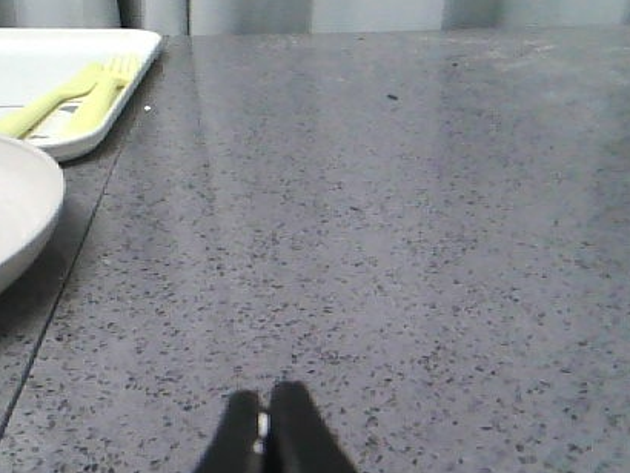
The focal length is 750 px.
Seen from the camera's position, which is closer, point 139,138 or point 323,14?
point 139,138

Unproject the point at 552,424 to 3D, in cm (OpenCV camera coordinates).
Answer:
(7.0, 5.6, 23.0)

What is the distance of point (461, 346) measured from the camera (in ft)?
0.863

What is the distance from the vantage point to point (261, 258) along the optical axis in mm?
314

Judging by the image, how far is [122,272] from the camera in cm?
30.2

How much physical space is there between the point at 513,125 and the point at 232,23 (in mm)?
313

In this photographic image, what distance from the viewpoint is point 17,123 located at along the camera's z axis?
431 mm

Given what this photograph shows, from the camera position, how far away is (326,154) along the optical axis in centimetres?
41.9

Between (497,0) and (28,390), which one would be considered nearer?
(28,390)

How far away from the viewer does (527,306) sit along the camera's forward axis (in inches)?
11.27

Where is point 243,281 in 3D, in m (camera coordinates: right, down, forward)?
(-0.028, 0.018, 0.298)

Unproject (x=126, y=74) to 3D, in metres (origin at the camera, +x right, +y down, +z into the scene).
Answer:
(-0.131, -0.113, 0.522)

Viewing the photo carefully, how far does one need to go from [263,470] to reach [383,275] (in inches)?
8.59

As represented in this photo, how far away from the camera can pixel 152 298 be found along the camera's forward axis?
0.285 m

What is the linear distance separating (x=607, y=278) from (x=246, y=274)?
14.1cm

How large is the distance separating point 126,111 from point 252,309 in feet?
0.812

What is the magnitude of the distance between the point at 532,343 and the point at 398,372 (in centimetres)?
5.0

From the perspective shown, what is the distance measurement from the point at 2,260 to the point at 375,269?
0.143m

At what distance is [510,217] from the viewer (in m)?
0.352

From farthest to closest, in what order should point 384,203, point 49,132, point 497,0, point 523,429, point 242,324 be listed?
point 497,0
point 49,132
point 384,203
point 242,324
point 523,429

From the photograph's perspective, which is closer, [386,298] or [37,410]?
[37,410]

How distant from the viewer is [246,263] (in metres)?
0.310

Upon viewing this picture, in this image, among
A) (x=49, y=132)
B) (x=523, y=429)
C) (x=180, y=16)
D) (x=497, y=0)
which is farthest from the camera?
(x=497, y=0)
